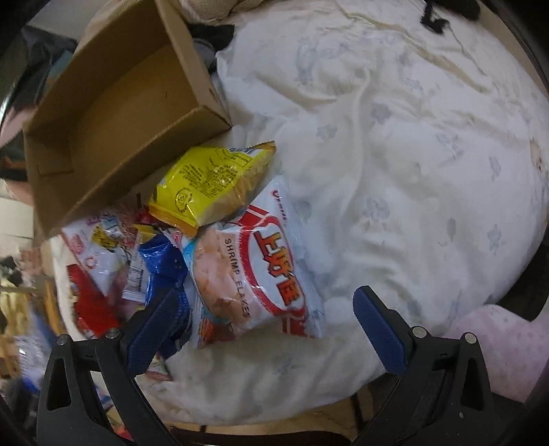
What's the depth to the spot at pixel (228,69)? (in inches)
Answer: The depth is 9 in.
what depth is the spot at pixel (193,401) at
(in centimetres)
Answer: The spot at pixel (193,401) sits about 17 cm away.
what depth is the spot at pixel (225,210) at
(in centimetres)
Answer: About 14 cm from the camera.
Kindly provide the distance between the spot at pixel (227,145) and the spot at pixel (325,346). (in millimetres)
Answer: My estimate is 209 mm.
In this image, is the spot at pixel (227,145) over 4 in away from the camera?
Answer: yes
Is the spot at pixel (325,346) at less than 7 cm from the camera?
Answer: no
